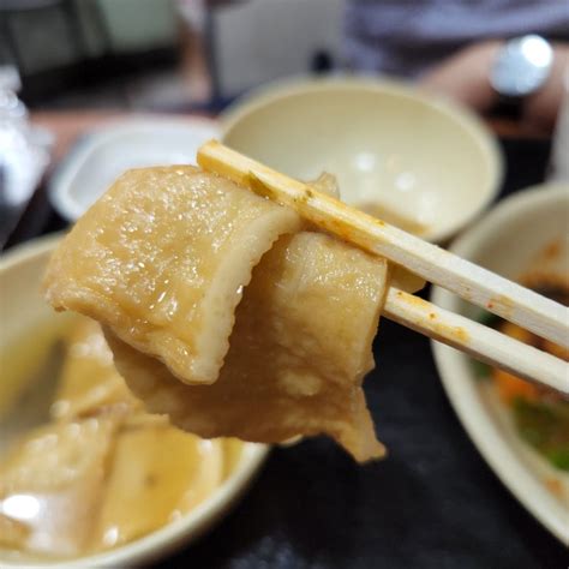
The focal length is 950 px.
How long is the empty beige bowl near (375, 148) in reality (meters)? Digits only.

0.132

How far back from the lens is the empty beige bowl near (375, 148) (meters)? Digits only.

0.466

